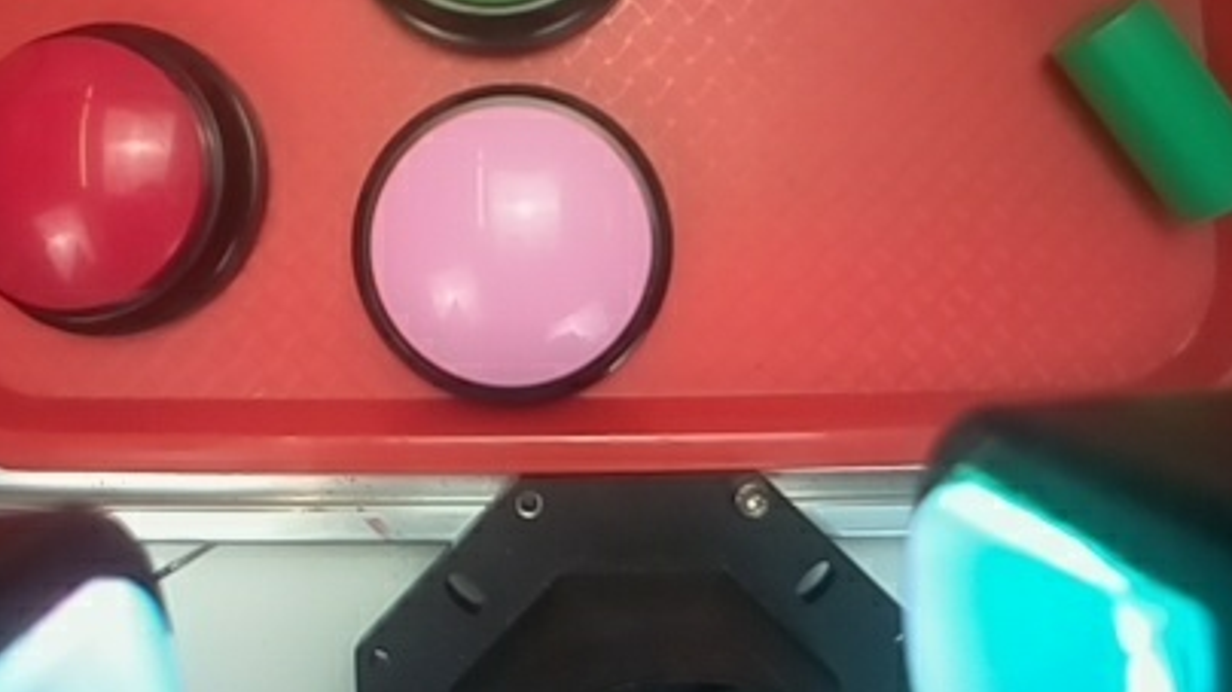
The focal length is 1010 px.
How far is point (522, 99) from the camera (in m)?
0.258
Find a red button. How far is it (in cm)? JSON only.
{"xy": [80, 172], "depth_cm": 24.6}
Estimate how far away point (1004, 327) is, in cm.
28.3
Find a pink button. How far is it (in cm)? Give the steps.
Position in the image: (516, 242)
Edges: (355, 246), (669, 246)
Apparent size = 669 - 355 = 314 px
True size ≈ 7.9 cm
Distance = focal length · true size / apparent size = 1010 · 7.9 / 314 = 25.4 cm
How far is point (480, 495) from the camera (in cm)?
27.5
